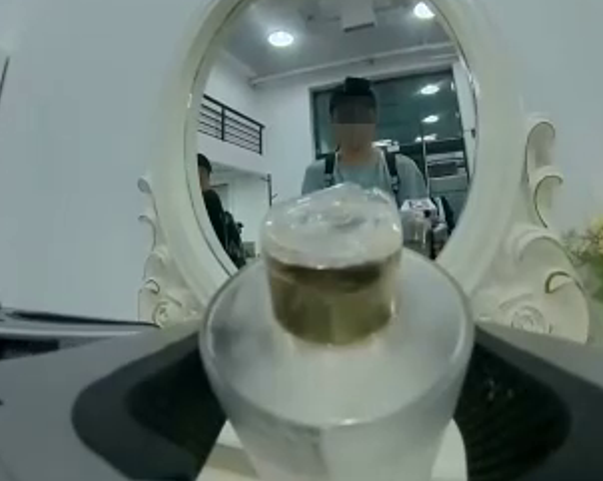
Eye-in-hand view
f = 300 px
Input: what is distance of the spot at (586, 176) to the camera
a) 510 millimetres
b) 1035 millimetres
c) 252 millimetres
d) 2099 millimetres
Output: c
Input: Estimate, in the real 3D scene, the distance from the spot at (160, 92) to the spot at (546, 102).
a) 592 millimetres
b) 1007 millimetres
Output: a
Input: 300 millimetres: is the spot at (82, 140) farther than that from the camera?
a) No
b) Yes
Output: b
Input: How far does the spot at (136, 10) sit from the spot at (586, 176)?
a) 1637 millimetres
b) 836 millimetres
Output: b
